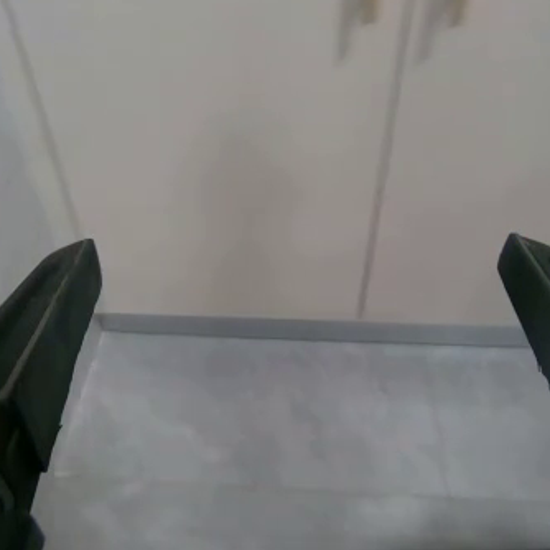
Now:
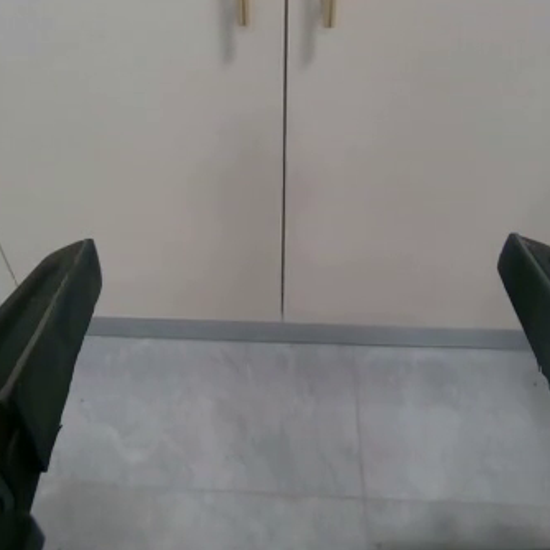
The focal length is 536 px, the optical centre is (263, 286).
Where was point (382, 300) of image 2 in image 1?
[464, 299]
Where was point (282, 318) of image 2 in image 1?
[359, 317]
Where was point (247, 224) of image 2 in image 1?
[339, 223]
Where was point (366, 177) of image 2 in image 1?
[466, 175]
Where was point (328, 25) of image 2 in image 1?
[456, 21]
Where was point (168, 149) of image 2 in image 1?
[270, 146]
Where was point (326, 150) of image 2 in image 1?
[430, 149]
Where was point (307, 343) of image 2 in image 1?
[376, 342]
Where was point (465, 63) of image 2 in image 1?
out of view
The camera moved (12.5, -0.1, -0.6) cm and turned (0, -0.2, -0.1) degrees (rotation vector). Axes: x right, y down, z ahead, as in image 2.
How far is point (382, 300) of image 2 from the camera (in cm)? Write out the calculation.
Match in image 1: (464, 299)
Lens distortion: small
With the camera's turn undone = (464, 299) rotated by (0, 0.2, 0.1) degrees = (466, 299)
Parallax in x = 466 - 382 = 84 px
Pixels from centre = 466 - 263 = 203 px
Depth = (focal length × move right - pixels from centre × move ahead) / parallax = (536 × 12.5 - 203 × (-0.6)) / 84 = (6700 - (-121.8)) / 84 = 6821.8 / 84 = 81.2 cm
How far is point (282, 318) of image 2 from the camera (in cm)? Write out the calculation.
Match in image 1: (359, 317)
Lens distortion: small
With the camera's turn undone = (359, 317) rotated by (0, 0.2, 0.1) degrees = (361, 317)
Parallax in x = 361 - 282 = 79 px
Pixels from centre = 361 - 263 = 98 px
Depth = (focal length × move right - pixels from centre × move ahead) / parallax = (536 × 12.5 - 98 × (-0.6)) / 79 = (6700 - (-58.8)) / 79 = 6758.8 / 79 = 85.6 cm
